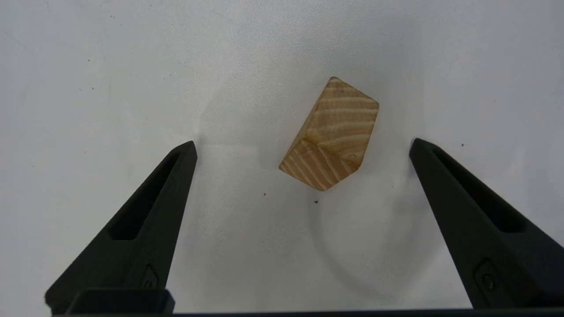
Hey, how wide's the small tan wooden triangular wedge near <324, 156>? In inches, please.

That'd be about 1.0 in.

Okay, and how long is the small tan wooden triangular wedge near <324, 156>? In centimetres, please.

Around 4.7 cm, longest side.

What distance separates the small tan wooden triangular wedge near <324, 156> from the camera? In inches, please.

Roughly 4.3 in.

